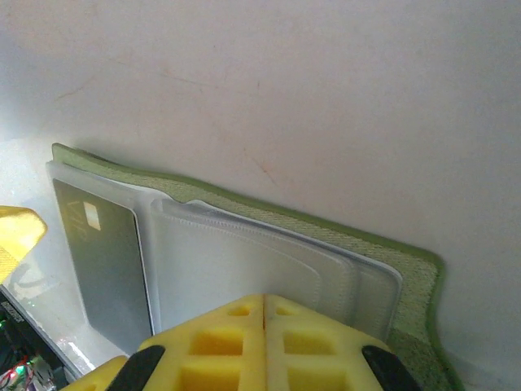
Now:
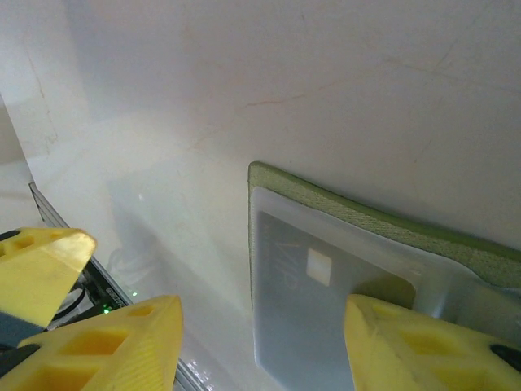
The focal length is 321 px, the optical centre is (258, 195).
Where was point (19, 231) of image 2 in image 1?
out of view
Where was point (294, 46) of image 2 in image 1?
[70, 53]
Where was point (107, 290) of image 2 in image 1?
[3, 303]
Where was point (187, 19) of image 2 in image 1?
[13, 33]
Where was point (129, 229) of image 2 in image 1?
hidden
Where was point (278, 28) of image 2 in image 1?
[60, 40]
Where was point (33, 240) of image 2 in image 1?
out of view
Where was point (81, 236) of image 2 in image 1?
out of view
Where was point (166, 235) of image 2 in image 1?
hidden
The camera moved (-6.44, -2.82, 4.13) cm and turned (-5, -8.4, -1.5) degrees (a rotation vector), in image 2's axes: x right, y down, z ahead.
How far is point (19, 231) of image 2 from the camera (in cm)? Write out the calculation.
In image 1: out of view, so can't triangulate
Depth by eye ≈ 17.3 cm
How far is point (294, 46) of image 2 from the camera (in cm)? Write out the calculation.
In image 1: (70, 53)
Lens distortion: small
With the camera's turn undone = (70, 53) rotated by (5, 8.4, 1.5) degrees = (126, 25)
Disparity in x = 126 - 294 = -168 px
Pixels from centre = 126 - 258 = -132 px
Depth = (focal length · move right - pixels from centre · move ahead) / disparity = (321 · (-6.44) - (-132) · 4.13) / (-168) = (-2067.24 - (-545.16)) / (-168) = -1522.08 / (-168) = 9.1 cm
